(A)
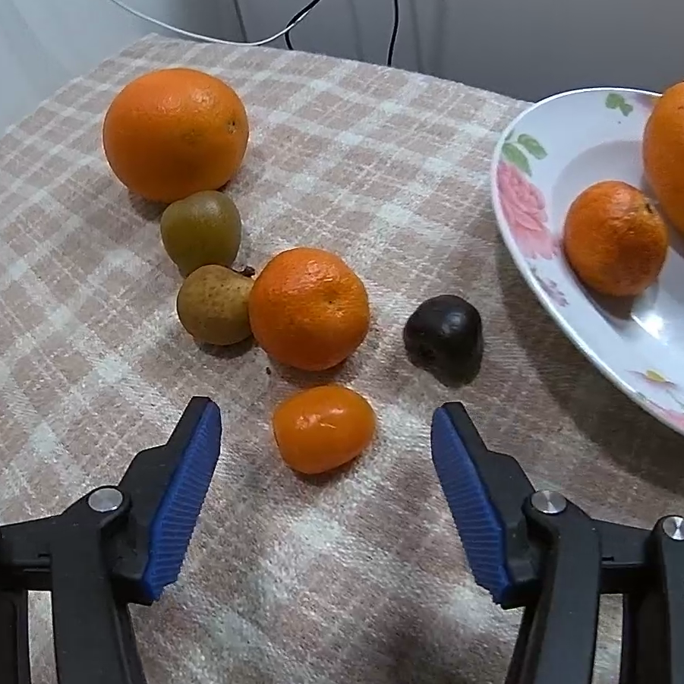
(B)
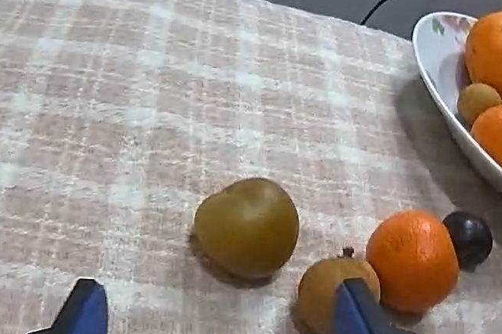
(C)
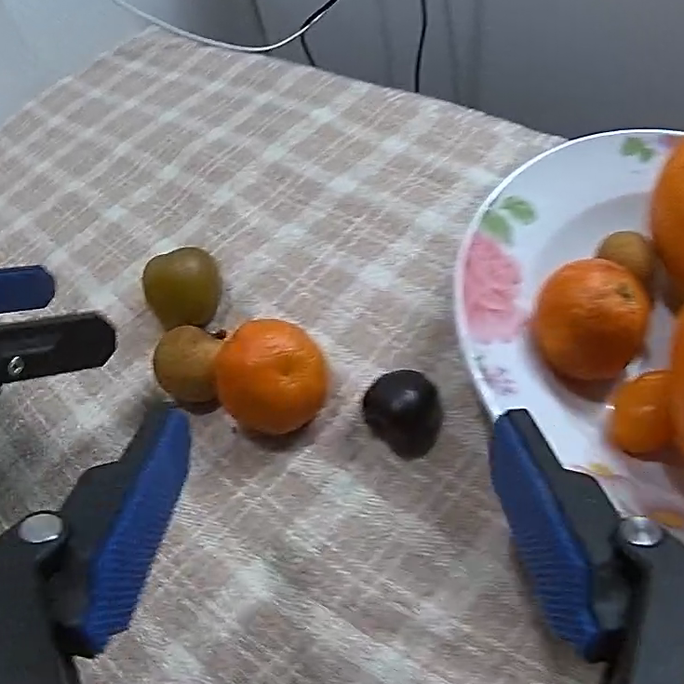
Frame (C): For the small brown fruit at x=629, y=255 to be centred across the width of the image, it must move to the left.
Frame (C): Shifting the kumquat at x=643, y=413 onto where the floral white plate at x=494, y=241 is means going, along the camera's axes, 34 mm to the left, 51 mm up and 47 mm forward.
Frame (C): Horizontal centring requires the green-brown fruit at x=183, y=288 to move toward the right.
